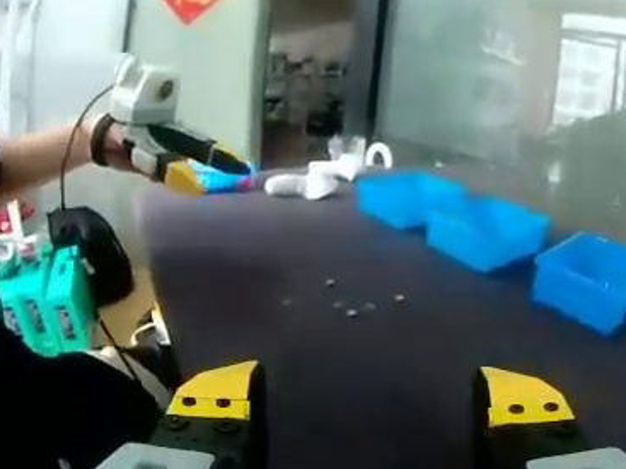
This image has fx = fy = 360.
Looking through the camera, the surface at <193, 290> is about 36.6cm away.
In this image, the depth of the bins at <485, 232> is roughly 39.8cm.
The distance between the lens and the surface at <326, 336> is 30.6cm.
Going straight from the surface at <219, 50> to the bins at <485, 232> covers 168.0cm.
